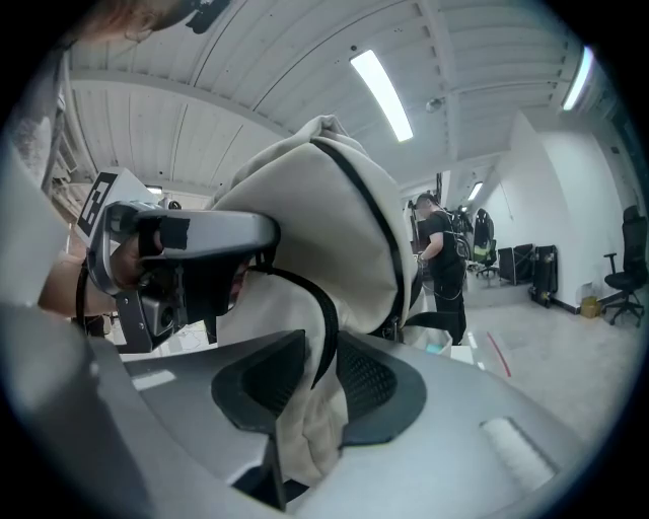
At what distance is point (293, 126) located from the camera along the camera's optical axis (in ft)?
5.255

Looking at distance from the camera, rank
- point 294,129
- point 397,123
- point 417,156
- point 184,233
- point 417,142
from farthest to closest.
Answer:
point 417,156
point 417,142
point 294,129
point 397,123
point 184,233

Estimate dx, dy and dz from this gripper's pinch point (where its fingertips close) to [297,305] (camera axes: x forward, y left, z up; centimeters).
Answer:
(0.8, 1.3, 1.5)

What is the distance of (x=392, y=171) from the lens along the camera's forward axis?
2.780 m

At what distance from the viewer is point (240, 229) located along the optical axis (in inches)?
3.51

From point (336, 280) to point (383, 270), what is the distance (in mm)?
37

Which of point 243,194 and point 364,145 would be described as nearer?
point 243,194

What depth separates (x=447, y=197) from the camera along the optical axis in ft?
11.642

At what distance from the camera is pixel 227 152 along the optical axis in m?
1.776

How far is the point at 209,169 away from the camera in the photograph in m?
2.014

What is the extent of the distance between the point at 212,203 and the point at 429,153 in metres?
3.420

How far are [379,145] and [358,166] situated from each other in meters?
2.774

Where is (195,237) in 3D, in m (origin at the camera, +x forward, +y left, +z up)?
(0.079, 0.080, 0.012)

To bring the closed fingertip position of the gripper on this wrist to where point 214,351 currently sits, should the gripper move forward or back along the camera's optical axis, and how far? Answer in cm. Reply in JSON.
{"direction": "back", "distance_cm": 4.6}

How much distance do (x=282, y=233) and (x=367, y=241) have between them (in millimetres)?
59

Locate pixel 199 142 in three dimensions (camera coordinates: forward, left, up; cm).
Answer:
(144.2, 169.6, 157.7)

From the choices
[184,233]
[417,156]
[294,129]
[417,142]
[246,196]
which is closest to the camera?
[184,233]

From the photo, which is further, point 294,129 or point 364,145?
point 364,145

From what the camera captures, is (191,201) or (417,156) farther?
(191,201)

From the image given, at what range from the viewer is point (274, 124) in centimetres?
148.7

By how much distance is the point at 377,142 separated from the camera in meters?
1.989

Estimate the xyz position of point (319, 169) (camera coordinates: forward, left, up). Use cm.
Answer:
(9.4, 0.2, 5.8)

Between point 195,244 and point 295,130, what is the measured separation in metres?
2.343

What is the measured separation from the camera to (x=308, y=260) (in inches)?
4.66

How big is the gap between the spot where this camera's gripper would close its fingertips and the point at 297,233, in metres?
0.072

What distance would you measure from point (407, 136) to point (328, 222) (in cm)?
215.2

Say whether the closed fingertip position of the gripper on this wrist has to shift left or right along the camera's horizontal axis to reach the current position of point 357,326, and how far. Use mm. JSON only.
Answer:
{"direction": "right", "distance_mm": 33}
